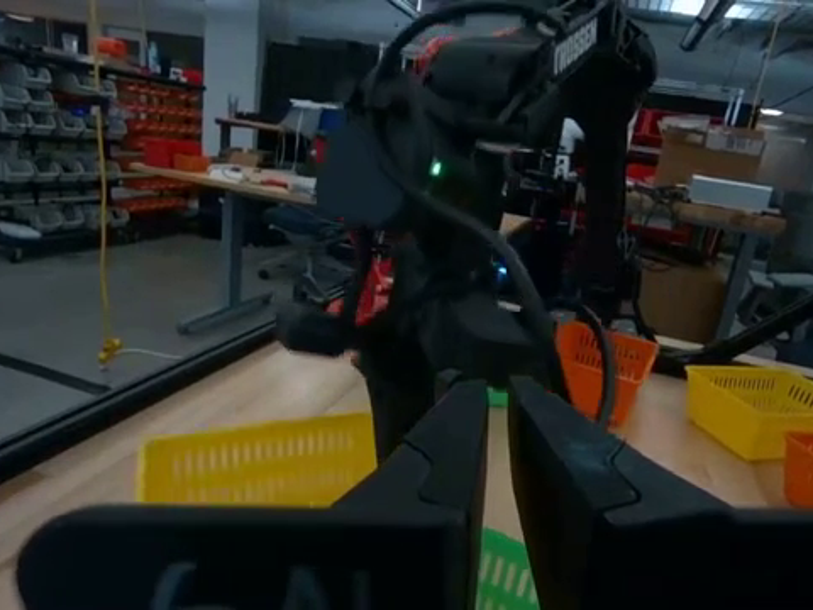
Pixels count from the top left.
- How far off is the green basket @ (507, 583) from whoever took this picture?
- 28.9 cm
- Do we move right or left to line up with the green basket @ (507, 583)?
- right
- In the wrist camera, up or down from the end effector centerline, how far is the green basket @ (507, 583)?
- 17.9 cm down
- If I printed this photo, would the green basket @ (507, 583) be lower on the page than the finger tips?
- yes
